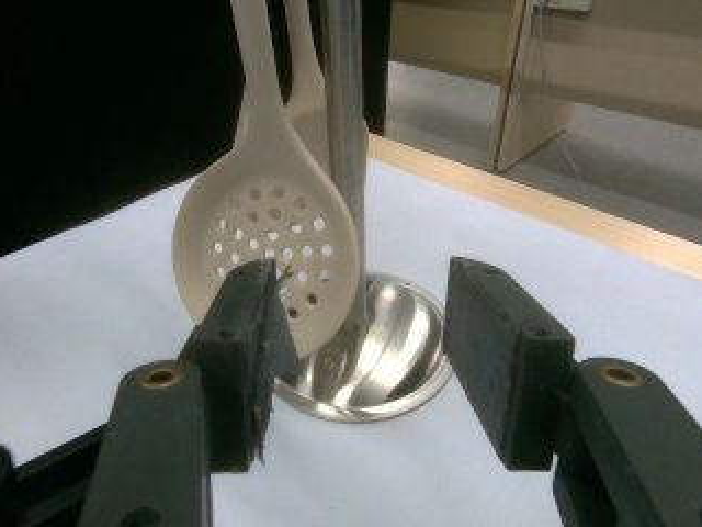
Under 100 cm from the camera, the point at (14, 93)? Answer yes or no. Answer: yes
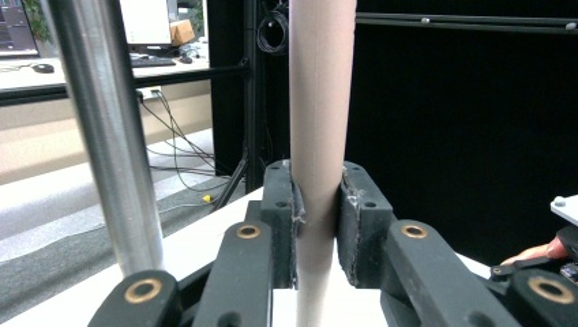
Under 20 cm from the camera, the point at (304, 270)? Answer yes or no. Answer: yes
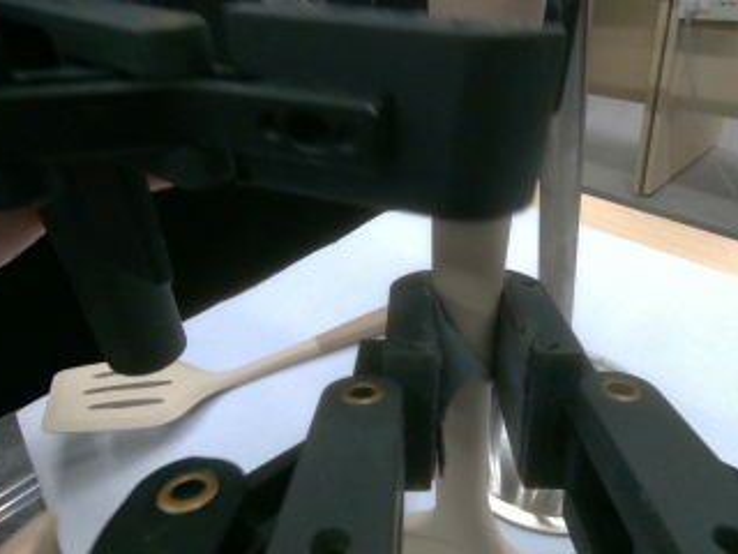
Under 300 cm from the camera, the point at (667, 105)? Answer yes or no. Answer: yes
